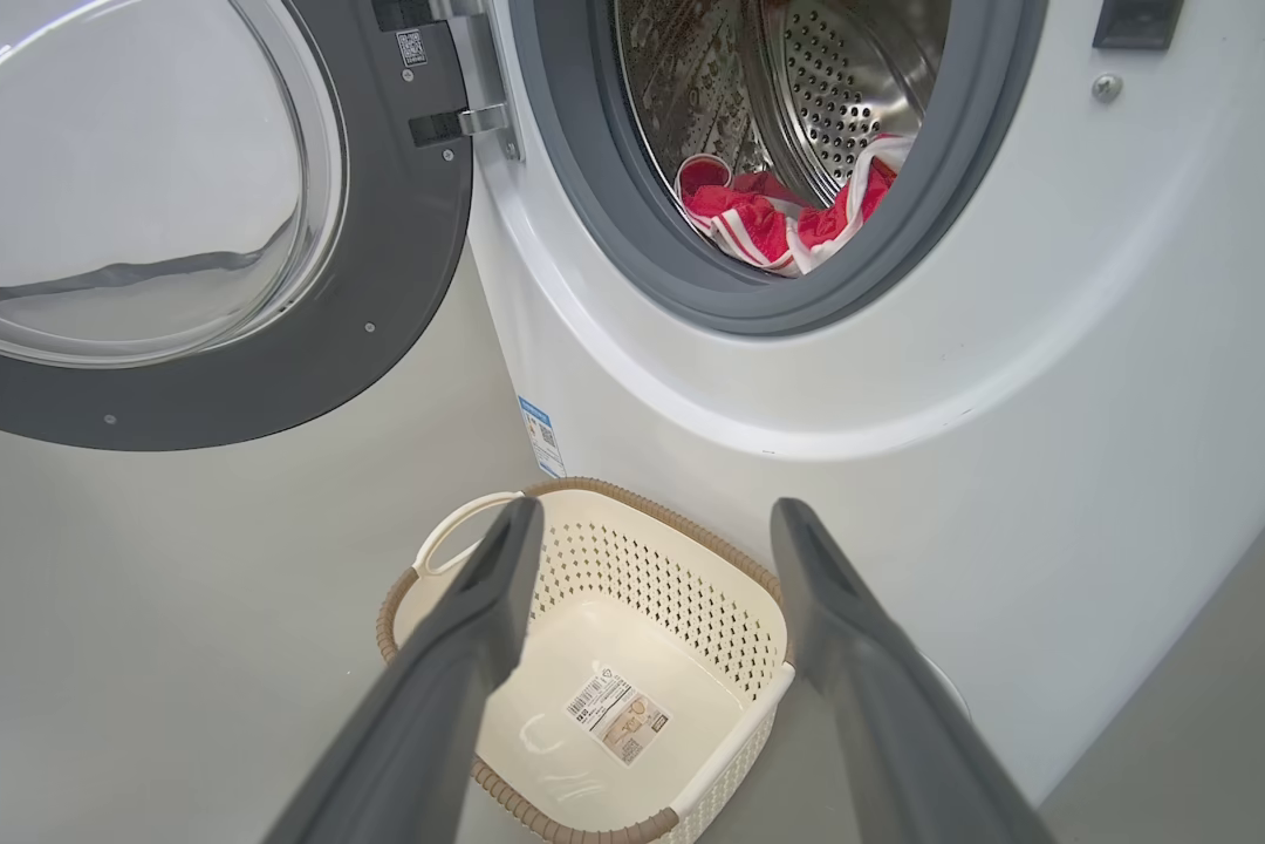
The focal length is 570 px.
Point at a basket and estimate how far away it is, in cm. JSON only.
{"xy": [630, 710], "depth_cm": 45.9}
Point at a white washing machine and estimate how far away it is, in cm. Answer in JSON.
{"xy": [1041, 390], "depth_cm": 22.1}
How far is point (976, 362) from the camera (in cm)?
24.8
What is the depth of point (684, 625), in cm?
49.9
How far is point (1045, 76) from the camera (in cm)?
18.9
